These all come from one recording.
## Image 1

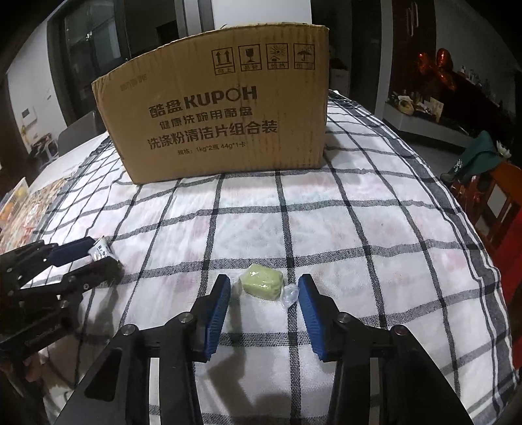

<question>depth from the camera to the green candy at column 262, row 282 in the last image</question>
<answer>0.12 m</answer>
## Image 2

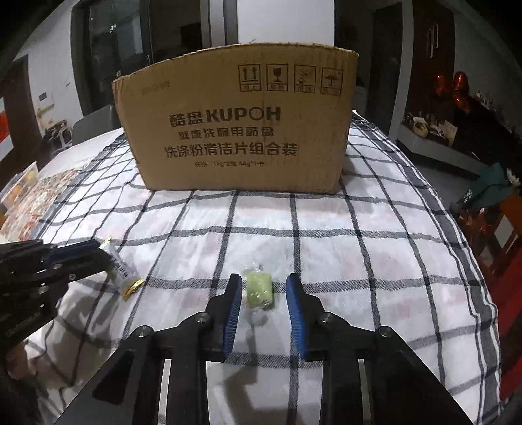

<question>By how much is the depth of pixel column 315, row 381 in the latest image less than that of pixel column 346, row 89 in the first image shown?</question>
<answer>2.46 m</answer>
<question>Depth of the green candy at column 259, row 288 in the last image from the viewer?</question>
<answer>0.13 m</answer>
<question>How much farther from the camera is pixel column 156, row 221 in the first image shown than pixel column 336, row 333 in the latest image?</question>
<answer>0.11 m</answer>
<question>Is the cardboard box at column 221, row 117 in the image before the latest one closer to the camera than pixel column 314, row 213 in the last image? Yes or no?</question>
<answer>yes</answer>
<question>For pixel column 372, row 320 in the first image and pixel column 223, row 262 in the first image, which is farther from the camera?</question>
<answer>pixel column 223, row 262 in the first image</answer>
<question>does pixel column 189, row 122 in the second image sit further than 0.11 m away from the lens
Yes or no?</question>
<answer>yes</answer>
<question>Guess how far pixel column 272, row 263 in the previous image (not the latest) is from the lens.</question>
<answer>0.14 m</answer>
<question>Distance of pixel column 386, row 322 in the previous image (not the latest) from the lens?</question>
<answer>0.10 m</answer>
